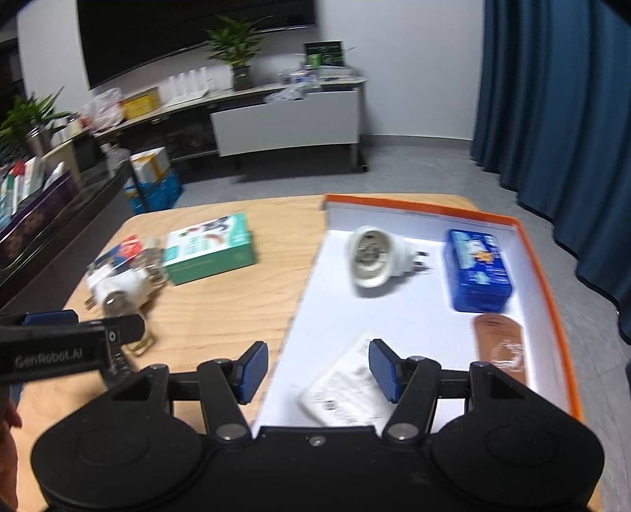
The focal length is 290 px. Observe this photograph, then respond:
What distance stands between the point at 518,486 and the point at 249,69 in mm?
1525

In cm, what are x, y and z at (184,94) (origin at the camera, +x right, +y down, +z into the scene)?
(-74.4, -101.6, 127.6)

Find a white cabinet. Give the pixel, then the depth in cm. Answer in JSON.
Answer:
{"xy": [286, 122], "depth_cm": 109.3}

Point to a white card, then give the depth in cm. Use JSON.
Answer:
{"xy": [347, 390], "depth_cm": 18.4}

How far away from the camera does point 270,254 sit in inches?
13.30

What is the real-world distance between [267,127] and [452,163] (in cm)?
102.6

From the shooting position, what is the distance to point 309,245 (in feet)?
1.13

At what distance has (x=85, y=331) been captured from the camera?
0.340 ft

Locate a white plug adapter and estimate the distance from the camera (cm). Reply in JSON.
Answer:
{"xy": [373, 256], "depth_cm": 27.1}

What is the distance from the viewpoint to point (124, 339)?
154mm

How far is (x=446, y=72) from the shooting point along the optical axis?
48.46 inches

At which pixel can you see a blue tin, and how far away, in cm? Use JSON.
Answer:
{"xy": [477, 270], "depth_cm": 24.5}

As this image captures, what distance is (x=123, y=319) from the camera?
15.7 centimetres

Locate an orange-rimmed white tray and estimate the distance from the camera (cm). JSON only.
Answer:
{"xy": [527, 289], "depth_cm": 24.1}

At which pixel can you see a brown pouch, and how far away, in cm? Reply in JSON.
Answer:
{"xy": [499, 347], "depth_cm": 19.9}

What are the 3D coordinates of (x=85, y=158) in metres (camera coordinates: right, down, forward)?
(-0.628, -0.320, 0.556)

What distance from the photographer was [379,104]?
1437mm

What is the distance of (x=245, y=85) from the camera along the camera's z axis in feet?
3.77

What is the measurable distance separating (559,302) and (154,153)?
172.6 cm

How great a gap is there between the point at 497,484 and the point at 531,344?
244 mm

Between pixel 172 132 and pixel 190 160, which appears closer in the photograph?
pixel 172 132

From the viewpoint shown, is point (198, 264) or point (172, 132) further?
point (172, 132)

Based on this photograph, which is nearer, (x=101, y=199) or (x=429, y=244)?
(x=429, y=244)
